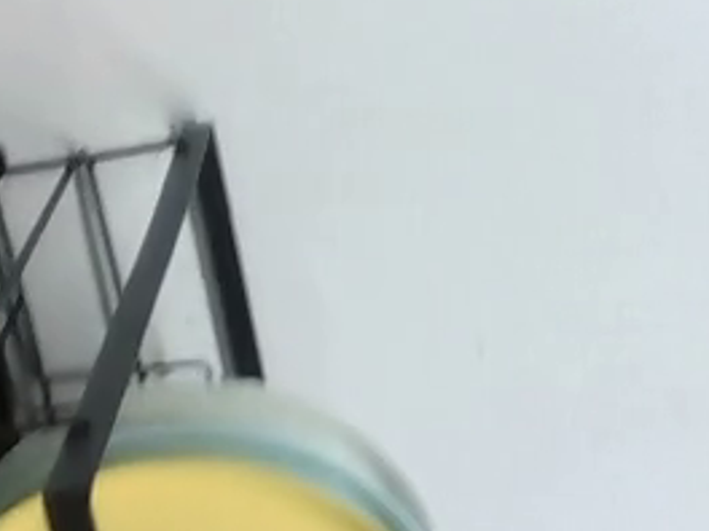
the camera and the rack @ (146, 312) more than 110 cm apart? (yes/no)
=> No
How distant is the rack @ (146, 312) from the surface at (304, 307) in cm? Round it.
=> 21 cm
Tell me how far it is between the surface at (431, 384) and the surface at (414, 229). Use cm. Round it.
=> 8 cm
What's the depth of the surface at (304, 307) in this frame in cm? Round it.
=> 72 cm
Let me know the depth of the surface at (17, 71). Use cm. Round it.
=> 68 cm
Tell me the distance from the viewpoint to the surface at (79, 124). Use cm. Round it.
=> 69 cm
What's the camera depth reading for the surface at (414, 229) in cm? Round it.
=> 71 cm
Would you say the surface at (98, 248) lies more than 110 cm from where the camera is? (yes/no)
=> No
